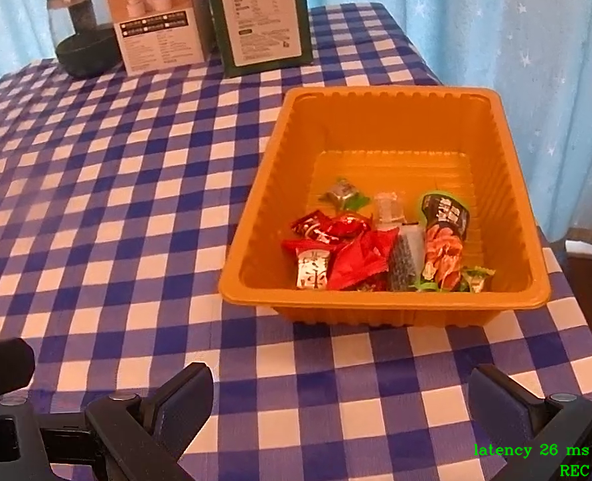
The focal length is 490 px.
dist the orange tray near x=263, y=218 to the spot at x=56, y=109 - 51 cm
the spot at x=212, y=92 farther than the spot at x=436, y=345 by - 30 cm
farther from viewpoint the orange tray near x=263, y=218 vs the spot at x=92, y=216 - the spot at x=92, y=216
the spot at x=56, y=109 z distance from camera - 70 cm
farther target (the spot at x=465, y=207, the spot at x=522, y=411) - the spot at x=465, y=207
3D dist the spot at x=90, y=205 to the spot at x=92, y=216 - 2 cm
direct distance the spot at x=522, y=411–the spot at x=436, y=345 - 26 cm
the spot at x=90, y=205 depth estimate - 51 cm
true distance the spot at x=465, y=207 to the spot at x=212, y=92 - 38 cm
